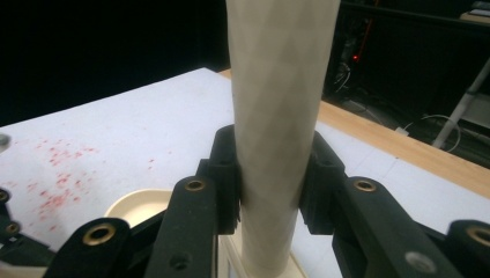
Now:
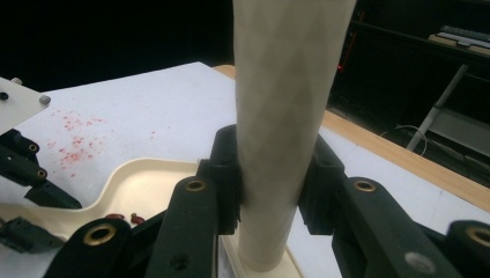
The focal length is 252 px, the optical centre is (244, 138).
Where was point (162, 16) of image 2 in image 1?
[166, 20]
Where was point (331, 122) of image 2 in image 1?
[360, 128]
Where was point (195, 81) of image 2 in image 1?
[200, 91]
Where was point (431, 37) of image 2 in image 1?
[463, 16]
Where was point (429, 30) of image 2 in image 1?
[458, 9]
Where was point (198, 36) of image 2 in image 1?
[204, 37]
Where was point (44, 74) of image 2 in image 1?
[51, 91]
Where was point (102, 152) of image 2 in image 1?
[90, 192]
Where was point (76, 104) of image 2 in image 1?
[66, 131]
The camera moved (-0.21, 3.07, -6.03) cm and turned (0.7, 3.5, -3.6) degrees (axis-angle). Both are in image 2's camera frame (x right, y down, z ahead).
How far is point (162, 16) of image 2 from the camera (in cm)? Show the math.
Same point in image 1: (166, 20)
Lens distortion: small
Without the rotation = (166, 20) rotated by (-0.7, -3.5, 3.6) degrees = (157, 16)
Disparity in x = 157 − 162 = -5 px, too small to triangulate
Estimated depth ≈ 120.4 cm
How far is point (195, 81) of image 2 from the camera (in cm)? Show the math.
Same point in image 1: (200, 91)
Lens distortion: small
Without the rotation = (200, 91) rotated by (-0.7, -3.5, 3.6) degrees = (187, 90)
Disparity in y = 90 − 81 = 9 px, too small to triangulate
Estimated depth ≈ 49.9 cm
